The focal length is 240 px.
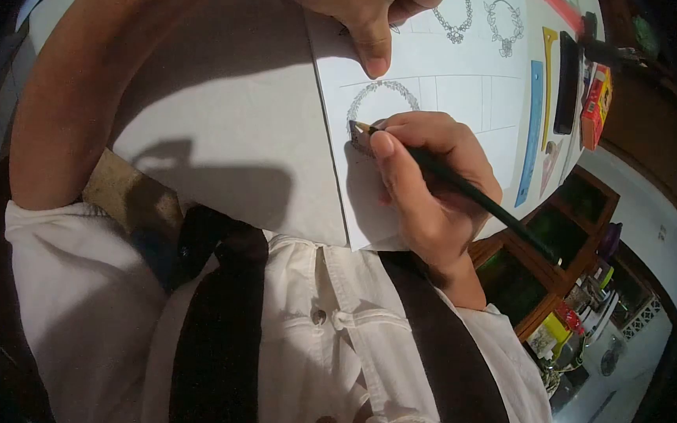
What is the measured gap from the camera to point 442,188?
136 millimetres

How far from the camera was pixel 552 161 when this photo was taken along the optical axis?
27.0 centimetres

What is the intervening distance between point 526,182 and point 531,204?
74 millimetres

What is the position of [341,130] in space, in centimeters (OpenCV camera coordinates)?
(0.2, -5.4, 15.4)

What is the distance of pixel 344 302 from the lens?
0.198 metres

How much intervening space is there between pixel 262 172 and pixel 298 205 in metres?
0.037

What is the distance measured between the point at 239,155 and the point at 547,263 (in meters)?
0.942

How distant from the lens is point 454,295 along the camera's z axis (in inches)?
10.12

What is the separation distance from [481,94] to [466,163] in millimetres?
112

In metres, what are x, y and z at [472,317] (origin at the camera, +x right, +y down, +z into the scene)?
(0.161, 0.125, 0.235)

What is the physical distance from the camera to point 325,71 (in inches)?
5.05

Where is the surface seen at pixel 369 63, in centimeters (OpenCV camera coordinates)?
(2.0, -9.3, 13.1)

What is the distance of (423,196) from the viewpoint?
0.137 meters

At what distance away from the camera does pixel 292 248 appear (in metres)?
0.251

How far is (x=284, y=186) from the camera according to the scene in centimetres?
16.4

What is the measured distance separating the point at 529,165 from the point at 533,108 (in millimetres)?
82

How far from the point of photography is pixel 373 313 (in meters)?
0.181
